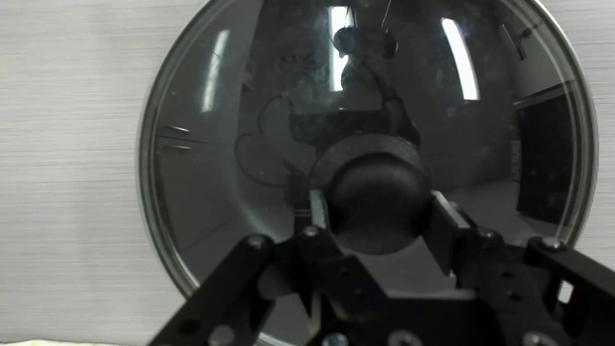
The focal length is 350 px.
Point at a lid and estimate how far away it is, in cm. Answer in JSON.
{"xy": [285, 75], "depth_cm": 19.4}
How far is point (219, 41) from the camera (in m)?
0.195
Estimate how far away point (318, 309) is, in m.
0.105
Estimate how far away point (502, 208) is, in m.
0.207
